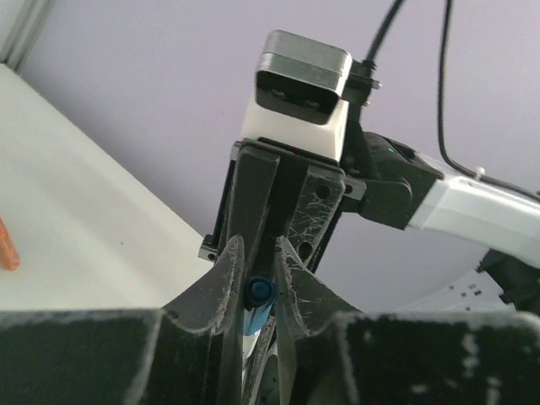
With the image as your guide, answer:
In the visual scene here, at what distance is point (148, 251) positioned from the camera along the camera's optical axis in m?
0.577

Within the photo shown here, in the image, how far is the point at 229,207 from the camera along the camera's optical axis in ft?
0.646

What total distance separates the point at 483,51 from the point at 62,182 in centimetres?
71.5

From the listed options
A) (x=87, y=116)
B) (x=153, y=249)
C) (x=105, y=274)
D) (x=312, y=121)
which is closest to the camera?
(x=312, y=121)

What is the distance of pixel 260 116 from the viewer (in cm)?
20.0

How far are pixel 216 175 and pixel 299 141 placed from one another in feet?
1.796

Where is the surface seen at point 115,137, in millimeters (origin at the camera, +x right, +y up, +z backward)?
(-321, 133, -743)

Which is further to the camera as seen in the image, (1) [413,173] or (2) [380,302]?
(2) [380,302]

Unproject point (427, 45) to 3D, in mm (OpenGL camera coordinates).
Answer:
(266, 265, -614)

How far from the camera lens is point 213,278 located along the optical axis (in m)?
0.101

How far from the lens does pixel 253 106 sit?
19.9 cm

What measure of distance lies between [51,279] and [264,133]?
361 millimetres

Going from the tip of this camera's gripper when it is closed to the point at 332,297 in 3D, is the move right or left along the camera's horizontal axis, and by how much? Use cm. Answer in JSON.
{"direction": "right", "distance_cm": 1.9}

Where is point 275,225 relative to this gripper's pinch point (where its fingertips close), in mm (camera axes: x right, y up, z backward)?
(7, 5, -52)

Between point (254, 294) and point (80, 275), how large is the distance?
1.361 feet

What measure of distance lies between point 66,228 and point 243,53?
0.422 m

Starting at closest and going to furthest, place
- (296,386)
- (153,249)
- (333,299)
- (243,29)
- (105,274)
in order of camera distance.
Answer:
(296,386), (333,299), (105,274), (153,249), (243,29)

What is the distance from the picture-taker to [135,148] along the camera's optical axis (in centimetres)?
74.3

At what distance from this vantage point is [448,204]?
1.011 feet

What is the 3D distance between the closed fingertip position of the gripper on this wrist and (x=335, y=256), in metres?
0.621

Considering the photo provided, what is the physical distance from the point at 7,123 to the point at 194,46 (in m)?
0.340

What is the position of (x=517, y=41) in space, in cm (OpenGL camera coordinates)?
(40.3, 26.2, -59.1)

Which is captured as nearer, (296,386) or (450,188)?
(296,386)

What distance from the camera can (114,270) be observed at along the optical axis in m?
0.500

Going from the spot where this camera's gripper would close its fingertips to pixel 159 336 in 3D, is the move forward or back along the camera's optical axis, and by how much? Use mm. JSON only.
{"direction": "back", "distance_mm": 112}

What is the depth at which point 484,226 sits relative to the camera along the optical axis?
329 millimetres

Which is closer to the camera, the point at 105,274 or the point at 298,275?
the point at 298,275
